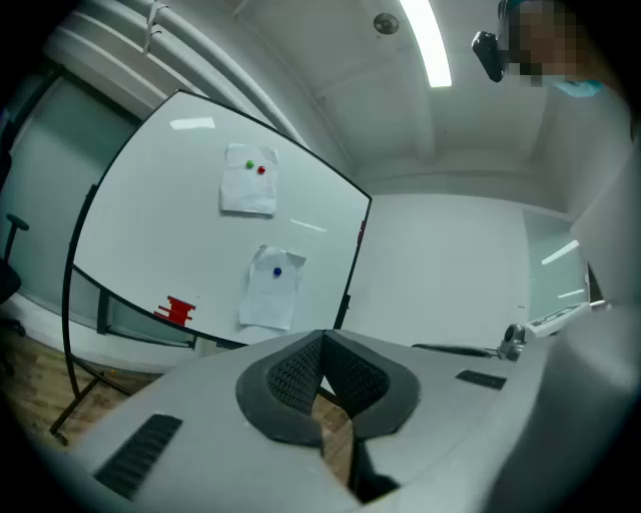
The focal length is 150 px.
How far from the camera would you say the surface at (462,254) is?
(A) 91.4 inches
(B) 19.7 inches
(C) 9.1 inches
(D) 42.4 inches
D
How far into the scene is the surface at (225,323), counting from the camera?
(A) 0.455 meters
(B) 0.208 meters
A
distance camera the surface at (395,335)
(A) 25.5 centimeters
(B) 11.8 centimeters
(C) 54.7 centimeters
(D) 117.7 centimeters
D
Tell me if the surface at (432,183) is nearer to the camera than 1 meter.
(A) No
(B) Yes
A
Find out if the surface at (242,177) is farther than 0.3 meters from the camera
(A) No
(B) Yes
B
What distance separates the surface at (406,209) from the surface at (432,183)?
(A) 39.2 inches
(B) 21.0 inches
B
